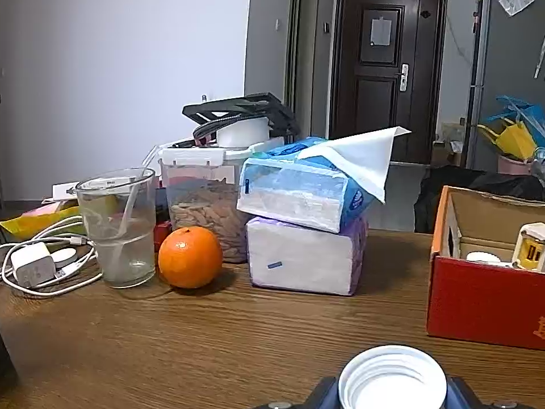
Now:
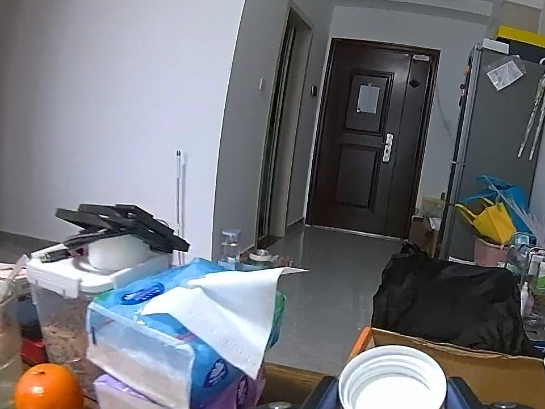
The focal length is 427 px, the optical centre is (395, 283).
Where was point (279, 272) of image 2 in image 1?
[394, 131]
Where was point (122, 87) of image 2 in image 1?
[140, 43]
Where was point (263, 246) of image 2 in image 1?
hidden
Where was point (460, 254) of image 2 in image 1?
[486, 169]
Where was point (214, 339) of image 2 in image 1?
[354, 176]
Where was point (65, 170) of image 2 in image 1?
[88, 129]
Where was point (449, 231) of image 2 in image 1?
[473, 151]
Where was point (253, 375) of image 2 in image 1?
[382, 201]
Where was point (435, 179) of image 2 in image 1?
[453, 106]
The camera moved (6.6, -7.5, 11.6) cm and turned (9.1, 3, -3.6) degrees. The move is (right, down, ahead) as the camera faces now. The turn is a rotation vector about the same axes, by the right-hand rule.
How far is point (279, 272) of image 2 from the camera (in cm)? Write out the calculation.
Match in image 1: (394, 131)
Lens distortion: too large to triangulate
Depth ~ 28.6 cm
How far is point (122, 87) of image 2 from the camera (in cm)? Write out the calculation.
Match in image 1: (140, 43)
Lens distortion: too large to triangulate
Depth ~ 214.5 cm
